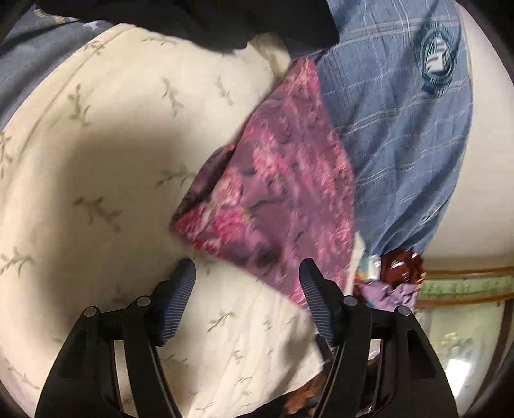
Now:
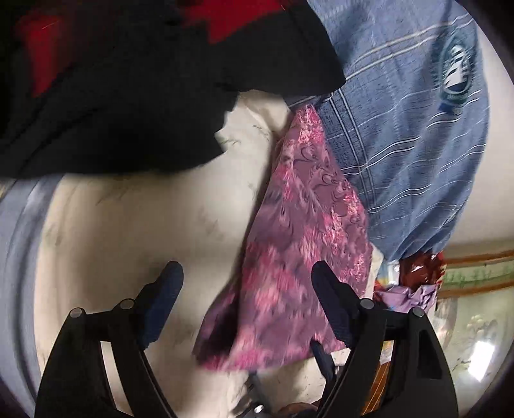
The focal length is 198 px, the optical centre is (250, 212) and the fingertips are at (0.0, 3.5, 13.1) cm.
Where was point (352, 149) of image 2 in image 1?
[343, 108]
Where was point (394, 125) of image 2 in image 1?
[381, 94]
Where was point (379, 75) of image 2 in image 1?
[368, 47]
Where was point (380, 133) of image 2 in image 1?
[368, 98]
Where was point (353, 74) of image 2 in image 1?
[346, 42]
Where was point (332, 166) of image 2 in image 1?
[324, 115]
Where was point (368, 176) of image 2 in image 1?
[357, 139]
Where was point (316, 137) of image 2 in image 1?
[312, 84]
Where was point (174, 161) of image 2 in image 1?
[204, 37]
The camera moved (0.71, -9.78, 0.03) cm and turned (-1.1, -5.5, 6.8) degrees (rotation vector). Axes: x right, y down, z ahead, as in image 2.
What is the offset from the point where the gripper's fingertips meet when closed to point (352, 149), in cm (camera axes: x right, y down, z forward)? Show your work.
Same point in image 1: (343, 108)
Lens distortion: too large to triangulate
Depth ≈ 23.7 cm
Right of the camera ≈ 14.0 cm
Down from the camera ≈ -8.7 cm
From the fingertips = (right, down, depth) - fingertips = (14.0, -8.7, 23.7) - (0.0, 3.5, 13.1) = (14.0, -12.2, 10.6) cm
Between the fingers? no
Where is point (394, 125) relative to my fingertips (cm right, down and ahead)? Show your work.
Same point in image 1: (381, 94)
Lens distortion: too large to triangulate
Depth ≈ 19.0 cm
Right of the camera ≈ 19.0 cm
Down from the camera ≈ -11.5 cm
From the fingertips = (right, down, depth) - fingertips = (19.0, -11.5, 19.0) - (0.0, 3.5, 13.1) = (19.0, -15.0, 5.9) cm
Between the fingers? no
